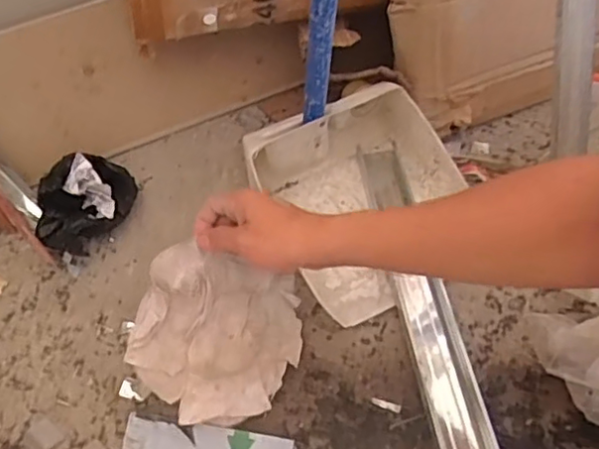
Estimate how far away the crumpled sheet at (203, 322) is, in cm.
58.6
